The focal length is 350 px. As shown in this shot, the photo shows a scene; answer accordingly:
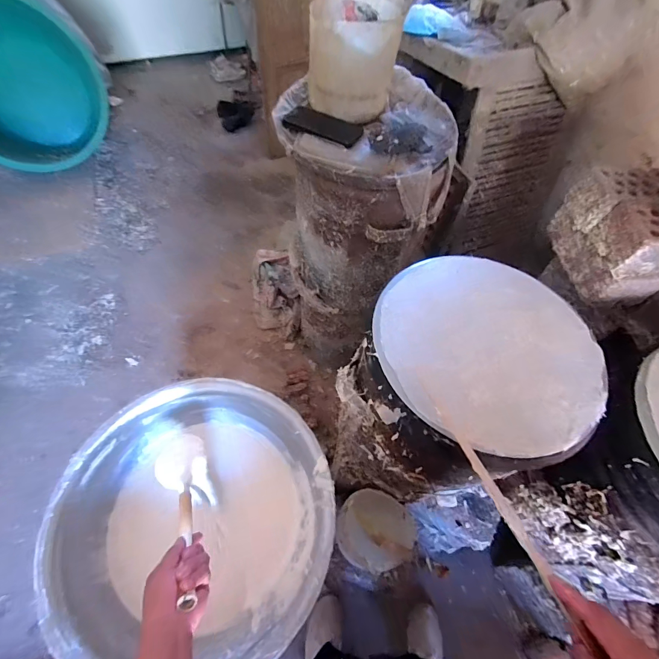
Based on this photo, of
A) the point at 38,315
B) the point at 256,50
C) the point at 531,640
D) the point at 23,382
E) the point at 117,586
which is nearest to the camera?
the point at 117,586

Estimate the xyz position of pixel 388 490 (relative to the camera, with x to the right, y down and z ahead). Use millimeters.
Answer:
(144, 397, 865)

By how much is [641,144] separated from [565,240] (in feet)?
1.558

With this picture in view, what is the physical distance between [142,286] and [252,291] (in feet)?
1.726

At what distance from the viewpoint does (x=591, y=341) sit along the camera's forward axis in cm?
60.5

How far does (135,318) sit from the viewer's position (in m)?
1.574

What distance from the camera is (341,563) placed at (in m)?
0.972

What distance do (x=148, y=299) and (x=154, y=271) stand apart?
16.8 centimetres

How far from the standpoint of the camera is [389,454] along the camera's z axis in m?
0.676

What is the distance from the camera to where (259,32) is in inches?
70.48

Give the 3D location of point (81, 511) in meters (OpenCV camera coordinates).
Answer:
(-0.475, 0.349, 0.649)

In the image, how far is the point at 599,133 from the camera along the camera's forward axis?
1.067m

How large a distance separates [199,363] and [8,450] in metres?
0.733

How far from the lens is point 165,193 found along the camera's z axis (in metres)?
2.010

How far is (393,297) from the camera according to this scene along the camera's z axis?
62.8 centimetres

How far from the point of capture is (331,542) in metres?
0.625

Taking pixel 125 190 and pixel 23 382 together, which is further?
pixel 125 190

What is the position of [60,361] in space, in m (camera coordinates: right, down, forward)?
(-1.137, 0.137, 1.433)

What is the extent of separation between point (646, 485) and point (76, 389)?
1730 mm

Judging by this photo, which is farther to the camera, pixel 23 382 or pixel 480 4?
pixel 23 382

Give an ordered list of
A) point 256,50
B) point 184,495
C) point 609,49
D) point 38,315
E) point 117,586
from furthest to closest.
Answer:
point 256,50 > point 38,315 > point 609,49 > point 117,586 > point 184,495

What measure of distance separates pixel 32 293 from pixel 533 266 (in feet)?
7.063

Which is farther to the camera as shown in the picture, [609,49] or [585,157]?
[585,157]
